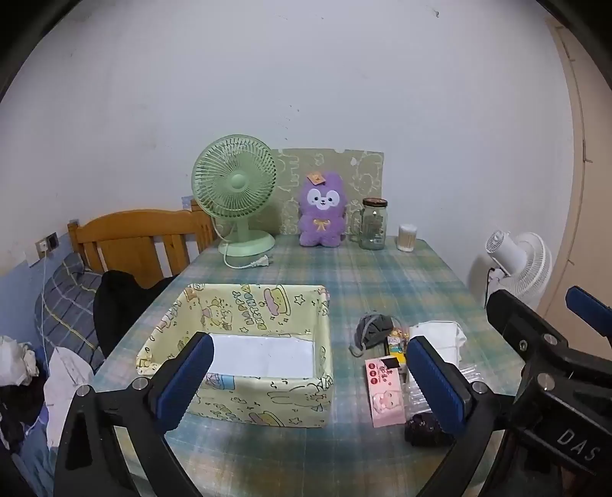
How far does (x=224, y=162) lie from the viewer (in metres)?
0.49

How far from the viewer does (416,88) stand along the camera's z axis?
533mm

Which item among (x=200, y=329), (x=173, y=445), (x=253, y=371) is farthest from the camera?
(x=200, y=329)

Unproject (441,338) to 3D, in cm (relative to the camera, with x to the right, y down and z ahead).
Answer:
(16.9, 9.1, 25.5)

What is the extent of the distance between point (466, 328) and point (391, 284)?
19.4 cm

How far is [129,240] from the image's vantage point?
2.571ft

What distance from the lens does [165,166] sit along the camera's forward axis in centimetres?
67.3

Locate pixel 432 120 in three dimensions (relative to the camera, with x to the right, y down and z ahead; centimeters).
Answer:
(40.2, -48.0, 57.8)

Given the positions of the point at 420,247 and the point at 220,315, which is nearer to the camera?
the point at 220,315

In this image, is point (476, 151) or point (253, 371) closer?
point (253, 371)

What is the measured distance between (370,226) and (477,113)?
0.62 m

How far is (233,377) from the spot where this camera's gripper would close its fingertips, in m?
0.10

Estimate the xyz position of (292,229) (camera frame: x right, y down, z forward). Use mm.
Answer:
(-54, -126, 778)

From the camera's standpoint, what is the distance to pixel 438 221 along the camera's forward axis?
73.2 centimetres

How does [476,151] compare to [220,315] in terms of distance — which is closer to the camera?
[220,315]

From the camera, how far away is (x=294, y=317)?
1.056 feet

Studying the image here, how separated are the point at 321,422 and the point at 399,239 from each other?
1.884ft

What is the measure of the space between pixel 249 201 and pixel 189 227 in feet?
1.13

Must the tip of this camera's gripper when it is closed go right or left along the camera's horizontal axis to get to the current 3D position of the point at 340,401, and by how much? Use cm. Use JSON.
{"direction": "right", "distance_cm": 4.0}

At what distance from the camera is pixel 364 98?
571mm

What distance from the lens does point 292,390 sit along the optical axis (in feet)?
0.58

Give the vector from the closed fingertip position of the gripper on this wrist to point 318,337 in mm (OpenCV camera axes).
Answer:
(12, 43, 125)

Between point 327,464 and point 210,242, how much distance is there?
75.1 centimetres

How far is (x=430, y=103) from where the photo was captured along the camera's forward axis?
0.55 meters

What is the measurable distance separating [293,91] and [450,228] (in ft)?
2.32

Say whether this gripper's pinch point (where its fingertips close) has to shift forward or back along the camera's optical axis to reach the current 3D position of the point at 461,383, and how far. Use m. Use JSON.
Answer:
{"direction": "back", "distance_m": 0.065}

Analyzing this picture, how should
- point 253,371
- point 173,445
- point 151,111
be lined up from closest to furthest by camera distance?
1. point 173,445
2. point 253,371
3. point 151,111
